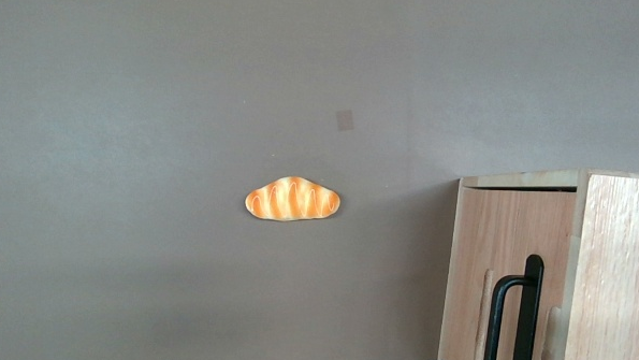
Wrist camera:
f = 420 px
With 30 centimeters more along my pointing direction, would I still be short of the top drawer at 513,276? (Y/N)

N

how much left or right till im lined up with the top drawer at 513,276
In cm, please. No need to be exact.

right by 17 centimeters

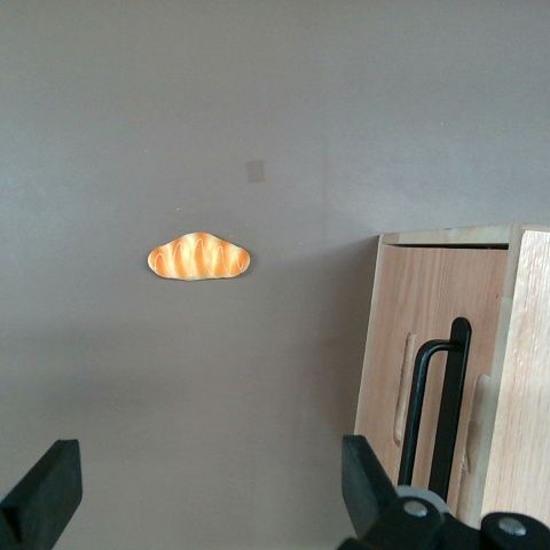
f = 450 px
With 33 centimeters more along my pointing direction, would I still be short of the long slim black handle? (Y/N)

N

how much left or right till im lined up with the long slim black handle
In cm, please. No need to be exact.

right by 19 centimeters

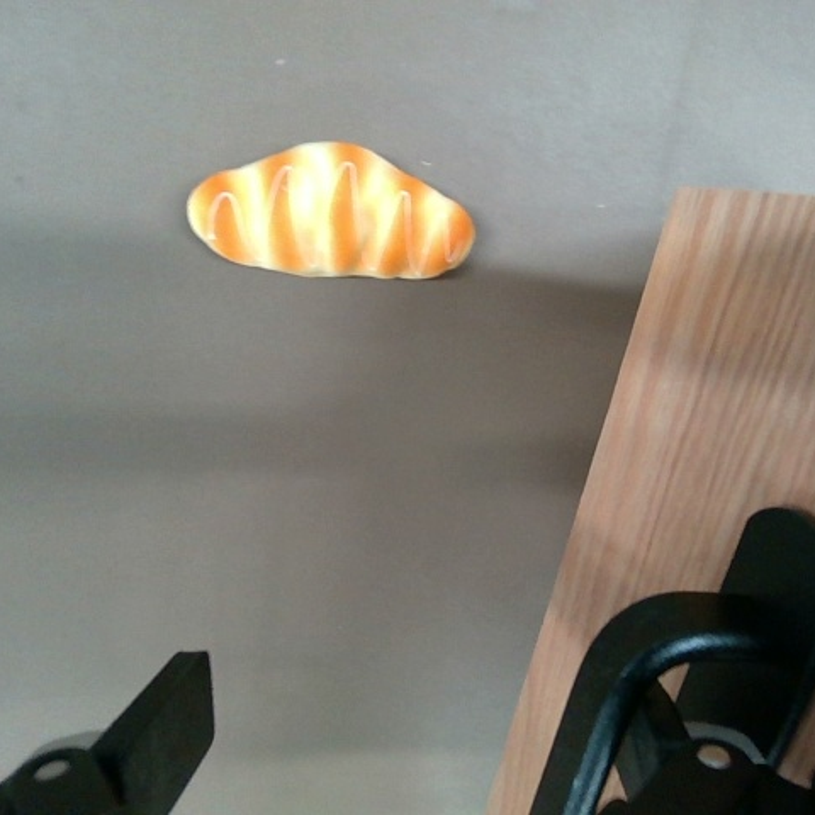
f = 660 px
how much left or right till im lined up with the handle at 785,578
In cm, please. No need to be exact.

right by 8 centimeters

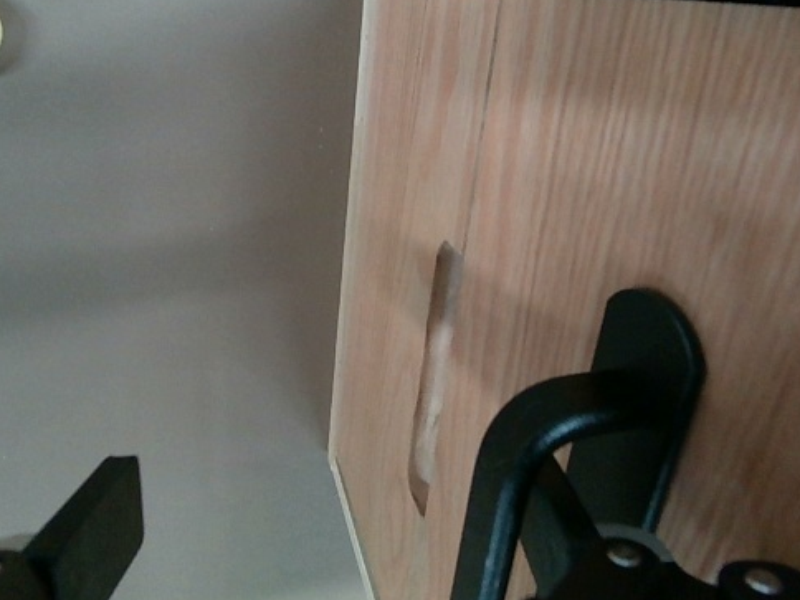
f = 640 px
how much left or right till im lined up with the top drawer at 700,151
In cm, please. No need to be exact.

right by 7 centimeters

